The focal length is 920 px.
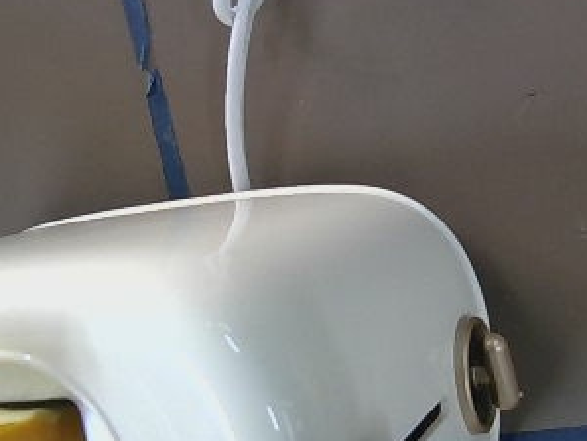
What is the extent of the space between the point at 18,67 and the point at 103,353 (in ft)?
0.78

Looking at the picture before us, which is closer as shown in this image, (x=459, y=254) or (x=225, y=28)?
(x=459, y=254)

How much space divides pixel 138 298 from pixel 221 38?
18.1 cm

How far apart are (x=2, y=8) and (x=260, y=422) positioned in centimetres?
27.7

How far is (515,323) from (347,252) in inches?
3.97

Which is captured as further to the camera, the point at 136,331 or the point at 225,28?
the point at 225,28

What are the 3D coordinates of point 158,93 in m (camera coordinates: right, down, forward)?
(-0.055, -0.052, 0.388)

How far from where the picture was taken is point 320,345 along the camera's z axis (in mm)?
227

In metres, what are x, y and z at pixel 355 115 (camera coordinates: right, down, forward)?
(0.024, -0.040, 0.352)

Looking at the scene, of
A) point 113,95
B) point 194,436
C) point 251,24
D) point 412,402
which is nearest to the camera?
point 194,436

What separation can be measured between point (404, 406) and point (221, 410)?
65 mm

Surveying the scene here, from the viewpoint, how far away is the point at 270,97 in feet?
1.20

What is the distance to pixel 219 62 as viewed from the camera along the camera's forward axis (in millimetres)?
374

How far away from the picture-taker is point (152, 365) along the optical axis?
0.687 ft

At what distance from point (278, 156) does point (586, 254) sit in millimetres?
126

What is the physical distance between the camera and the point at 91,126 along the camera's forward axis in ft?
1.32

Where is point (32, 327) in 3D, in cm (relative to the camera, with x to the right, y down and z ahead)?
(-6.1, 2.5, 22.1)

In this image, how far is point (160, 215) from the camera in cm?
34.8

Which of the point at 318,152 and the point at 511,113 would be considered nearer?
the point at 511,113

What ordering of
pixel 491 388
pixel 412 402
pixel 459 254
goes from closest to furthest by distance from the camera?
pixel 412 402
pixel 491 388
pixel 459 254

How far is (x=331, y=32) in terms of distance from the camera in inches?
13.82

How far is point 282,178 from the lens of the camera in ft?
1.21

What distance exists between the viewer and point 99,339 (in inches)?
8.41
